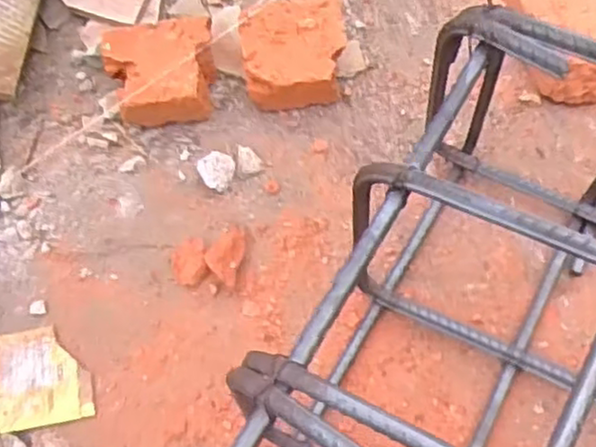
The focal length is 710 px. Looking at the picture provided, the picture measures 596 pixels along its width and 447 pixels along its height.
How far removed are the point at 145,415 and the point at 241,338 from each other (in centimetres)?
8.6

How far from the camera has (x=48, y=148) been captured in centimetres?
58.7

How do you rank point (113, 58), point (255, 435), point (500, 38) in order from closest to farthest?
1. point (255, 435)
2. point (500, 38)
3. point (113, 58)

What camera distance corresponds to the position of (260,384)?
30.6 cm

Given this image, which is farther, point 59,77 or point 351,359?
point 59,77

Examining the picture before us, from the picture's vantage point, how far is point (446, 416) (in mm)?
495

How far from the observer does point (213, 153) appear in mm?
561

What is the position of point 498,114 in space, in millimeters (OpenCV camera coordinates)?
(164, -89, 581)

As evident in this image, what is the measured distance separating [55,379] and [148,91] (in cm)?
22.6

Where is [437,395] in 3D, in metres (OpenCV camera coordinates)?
(0.099, 0.122, 0.501)

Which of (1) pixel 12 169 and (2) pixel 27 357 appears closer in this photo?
(2) pixel 27 357

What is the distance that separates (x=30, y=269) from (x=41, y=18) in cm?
22.9

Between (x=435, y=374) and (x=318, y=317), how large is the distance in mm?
208

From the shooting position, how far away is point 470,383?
50.2 cm

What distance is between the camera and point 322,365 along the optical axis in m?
0.51

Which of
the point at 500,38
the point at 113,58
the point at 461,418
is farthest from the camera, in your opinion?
the point at 113,58

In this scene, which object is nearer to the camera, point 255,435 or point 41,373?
point 255,435

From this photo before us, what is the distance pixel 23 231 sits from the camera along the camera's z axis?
1.808ft

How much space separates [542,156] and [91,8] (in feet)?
1.32

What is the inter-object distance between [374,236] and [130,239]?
0.27 m

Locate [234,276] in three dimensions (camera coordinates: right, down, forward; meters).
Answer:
(-0.047, 0.039, 0.524)

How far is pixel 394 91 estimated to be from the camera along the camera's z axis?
60.0 cm

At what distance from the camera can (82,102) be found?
59.8 centimetres
